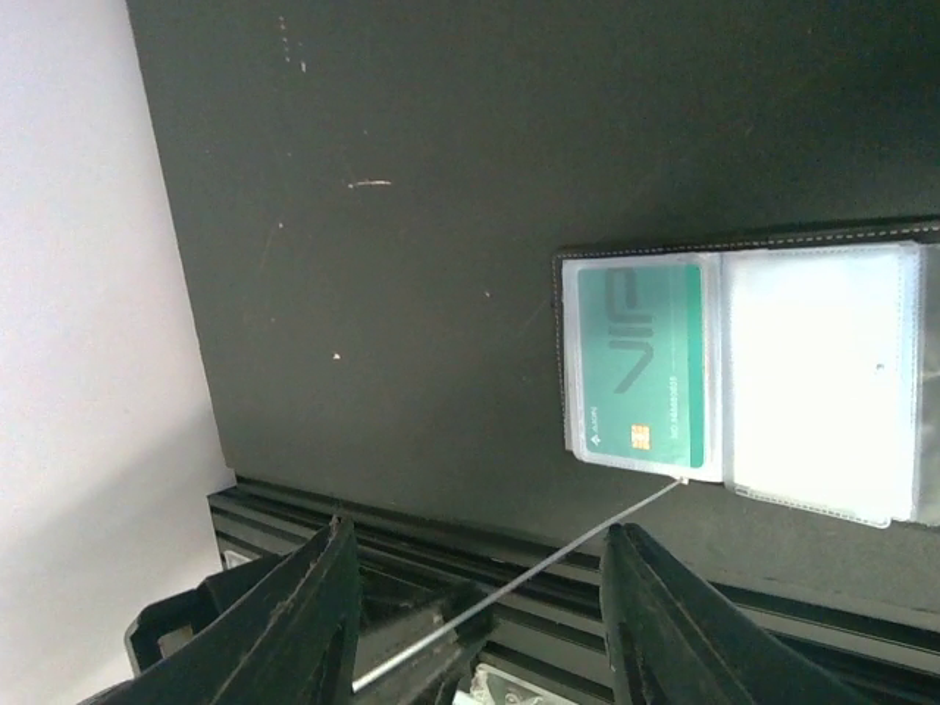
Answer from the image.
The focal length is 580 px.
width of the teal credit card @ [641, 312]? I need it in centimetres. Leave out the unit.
5.3
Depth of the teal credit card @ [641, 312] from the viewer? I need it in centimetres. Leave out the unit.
24.1
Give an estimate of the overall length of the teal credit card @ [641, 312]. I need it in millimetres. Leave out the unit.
84
